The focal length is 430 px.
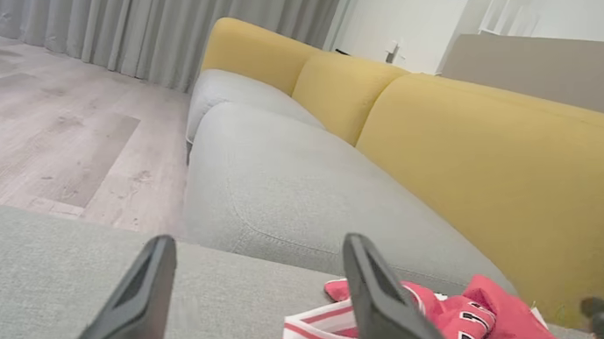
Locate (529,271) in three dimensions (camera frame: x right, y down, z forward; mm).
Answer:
(423, 193, 826)

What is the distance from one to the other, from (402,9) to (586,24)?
978mm

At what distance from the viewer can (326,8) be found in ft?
11.780

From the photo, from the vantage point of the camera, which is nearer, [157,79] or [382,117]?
[382,117]

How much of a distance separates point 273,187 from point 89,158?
3.362 ft

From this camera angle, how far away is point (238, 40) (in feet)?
8.917

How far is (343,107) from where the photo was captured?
75.34 inches

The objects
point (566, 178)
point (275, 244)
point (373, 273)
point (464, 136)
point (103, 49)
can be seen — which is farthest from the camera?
point (103, 49)

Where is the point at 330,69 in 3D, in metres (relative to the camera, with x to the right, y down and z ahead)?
(0.137, -0.498, 2.253)

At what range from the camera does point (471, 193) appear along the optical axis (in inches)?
41.24

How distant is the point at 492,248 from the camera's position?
36.42 inches

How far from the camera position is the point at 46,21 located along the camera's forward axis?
3119mm

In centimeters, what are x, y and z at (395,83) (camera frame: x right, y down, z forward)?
(33.6, -30.6, 163.7)

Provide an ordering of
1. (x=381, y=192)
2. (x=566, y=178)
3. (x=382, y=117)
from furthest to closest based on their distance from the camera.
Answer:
(x=382, y=117)
(x=381, y=192)
(x=566, y=178)

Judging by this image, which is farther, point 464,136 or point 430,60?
point 430,60

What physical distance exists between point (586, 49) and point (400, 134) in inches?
21.10

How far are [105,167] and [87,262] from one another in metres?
1.267

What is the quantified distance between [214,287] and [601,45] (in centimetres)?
130.7

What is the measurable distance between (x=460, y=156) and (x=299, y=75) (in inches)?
69.98

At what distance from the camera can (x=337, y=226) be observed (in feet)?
2.234

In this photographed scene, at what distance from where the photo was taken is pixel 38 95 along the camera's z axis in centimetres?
196.8

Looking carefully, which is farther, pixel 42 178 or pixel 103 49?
pixel 103 49

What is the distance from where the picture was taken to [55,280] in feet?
0.893
